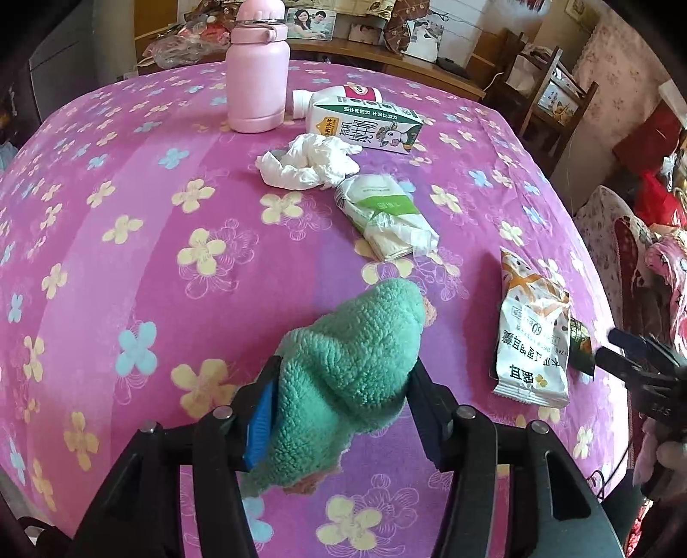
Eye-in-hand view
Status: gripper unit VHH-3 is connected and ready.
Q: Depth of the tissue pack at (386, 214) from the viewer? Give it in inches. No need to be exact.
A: 7 inches.
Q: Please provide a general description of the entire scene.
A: The view looks down on a table covered with a purple floral tablecloth, with a black gripper reaching in around a green fuzzy cloth. A pink bottle, a carton, crumpled white material and several packets are also on the table. Photographs and assorted household items are visible in the cluttered room behind it.
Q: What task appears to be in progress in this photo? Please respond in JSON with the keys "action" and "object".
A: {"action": "grasping or handling with a gripper", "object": "green cloth"}
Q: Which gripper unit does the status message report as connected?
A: Unit VHH-3.
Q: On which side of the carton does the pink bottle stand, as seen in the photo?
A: The pink bottle stands to the left of the carton.
